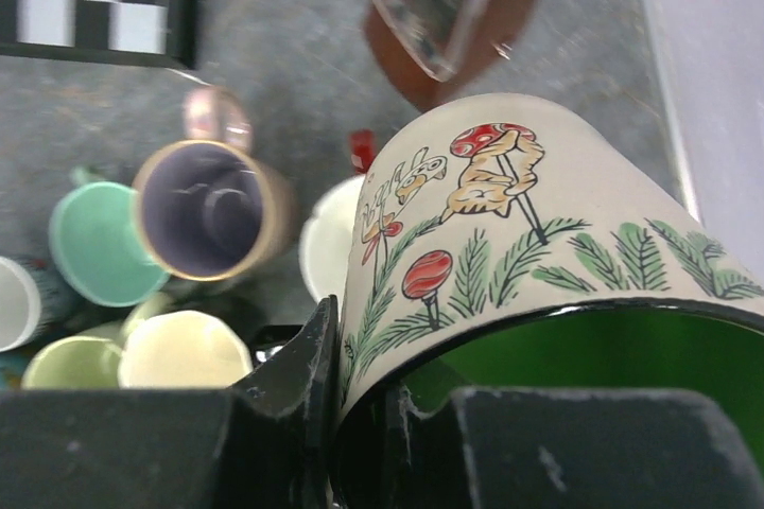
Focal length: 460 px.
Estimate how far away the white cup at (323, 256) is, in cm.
31.5
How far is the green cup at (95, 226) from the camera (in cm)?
35.0
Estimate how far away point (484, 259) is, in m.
0.087
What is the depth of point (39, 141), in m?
0.395
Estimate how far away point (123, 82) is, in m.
0.389
